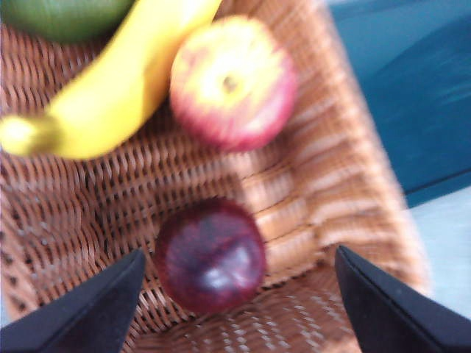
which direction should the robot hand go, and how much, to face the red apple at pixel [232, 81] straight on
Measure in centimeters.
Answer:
To aim the arm at the red apple at pixel [232, 81], jog it 0.5 cm left and 5.7 cm up.
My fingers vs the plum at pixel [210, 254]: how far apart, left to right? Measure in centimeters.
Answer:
Taken left-right from the claw, the plum at pixel [210, 254] is located 1.5 cm left.
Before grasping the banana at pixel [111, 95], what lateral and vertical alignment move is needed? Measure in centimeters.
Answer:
In its own frame, the gripper should go toward the banana at pixel [111, 95] by 6.6 cm left and 5.0 cm up.
